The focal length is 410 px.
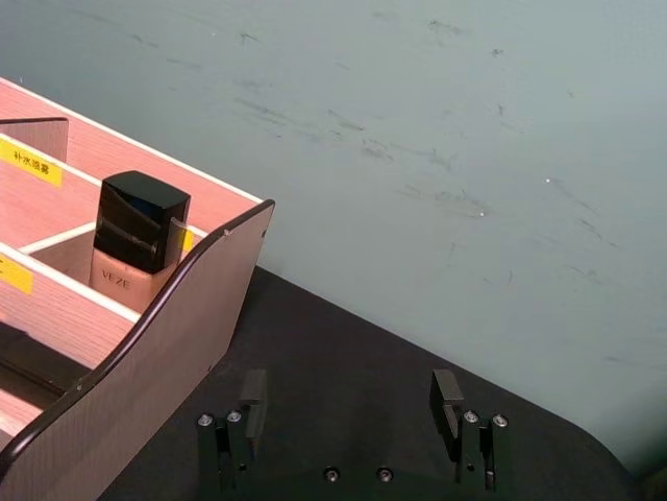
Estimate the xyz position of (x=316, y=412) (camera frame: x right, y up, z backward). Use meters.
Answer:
(-0.011, -0.122, -0.310)

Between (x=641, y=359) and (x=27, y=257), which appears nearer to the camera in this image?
(x=27, y=257)

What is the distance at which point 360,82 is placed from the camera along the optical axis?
38.3 cm

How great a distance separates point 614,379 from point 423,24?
15.13 inches

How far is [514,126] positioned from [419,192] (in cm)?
10.0

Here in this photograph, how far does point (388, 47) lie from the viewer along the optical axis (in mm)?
365

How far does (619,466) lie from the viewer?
14.71 inches

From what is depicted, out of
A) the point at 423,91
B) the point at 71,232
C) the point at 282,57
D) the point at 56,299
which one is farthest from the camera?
the point at 282,57

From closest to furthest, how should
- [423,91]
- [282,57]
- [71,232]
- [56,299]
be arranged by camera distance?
[56,299] < [71,232] < [423,91] < [282,57]

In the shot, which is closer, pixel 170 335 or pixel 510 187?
pixel 170 335

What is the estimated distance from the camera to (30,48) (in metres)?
0.478

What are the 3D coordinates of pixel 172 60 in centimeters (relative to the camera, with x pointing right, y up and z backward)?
(-16.7, 20.2, -43.0)

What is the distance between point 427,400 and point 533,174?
8.73 inches

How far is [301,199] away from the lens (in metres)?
0.439

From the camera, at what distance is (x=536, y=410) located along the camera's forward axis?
40.9 centimetres

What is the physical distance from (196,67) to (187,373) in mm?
320

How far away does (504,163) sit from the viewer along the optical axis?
368 millimetres

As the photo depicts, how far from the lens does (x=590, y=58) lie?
1.060 feet

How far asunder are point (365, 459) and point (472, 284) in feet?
0.679

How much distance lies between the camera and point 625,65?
1.043 feet

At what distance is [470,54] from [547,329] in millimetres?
271

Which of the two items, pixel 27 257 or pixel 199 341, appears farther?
pixel 199 341

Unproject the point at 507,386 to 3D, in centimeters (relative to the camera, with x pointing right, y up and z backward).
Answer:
(19.1, -14.7, -44.2)
